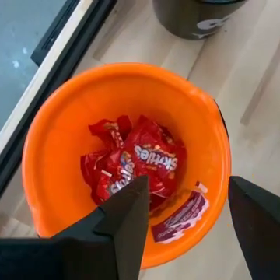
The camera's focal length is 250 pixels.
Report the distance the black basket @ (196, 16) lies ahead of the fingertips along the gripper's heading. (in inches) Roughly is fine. About 8 inches, forward only.
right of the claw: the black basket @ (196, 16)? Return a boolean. True
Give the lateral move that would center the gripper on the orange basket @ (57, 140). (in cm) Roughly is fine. That's 11 centimetres to the left.
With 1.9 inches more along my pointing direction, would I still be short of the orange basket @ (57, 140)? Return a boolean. True
